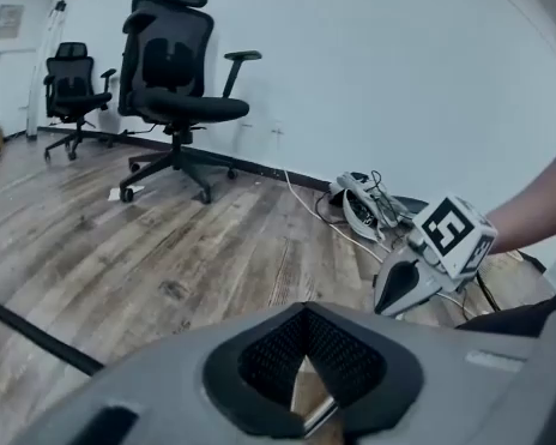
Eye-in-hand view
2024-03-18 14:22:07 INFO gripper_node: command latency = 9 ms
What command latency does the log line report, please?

9 ms

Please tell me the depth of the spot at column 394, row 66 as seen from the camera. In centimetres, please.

Roughly 75.7 cm.

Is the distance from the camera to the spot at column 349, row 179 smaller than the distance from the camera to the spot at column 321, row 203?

Yep.

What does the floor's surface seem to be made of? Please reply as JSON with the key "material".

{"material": "wood or wood-look planks"}

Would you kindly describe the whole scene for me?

The view looks across a room with a plank floor and pale walls, with black seating on wheels towards the left. On the right, a person's arm is next to a grey gripper carrying a white cube with black square markers, and cables and other items lie near the wall. Part of another grey gripper with dark jaws fills the foreground.

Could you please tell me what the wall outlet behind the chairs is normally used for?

Supplying electrical power

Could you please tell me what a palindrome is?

A palindrome is a word or phrase that reads the same forwards and backwards, such as "level".

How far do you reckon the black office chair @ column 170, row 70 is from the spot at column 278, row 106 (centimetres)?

Roughly 67.9 cm.

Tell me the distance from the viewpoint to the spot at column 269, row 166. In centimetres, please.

Roughly 127.7 cm.

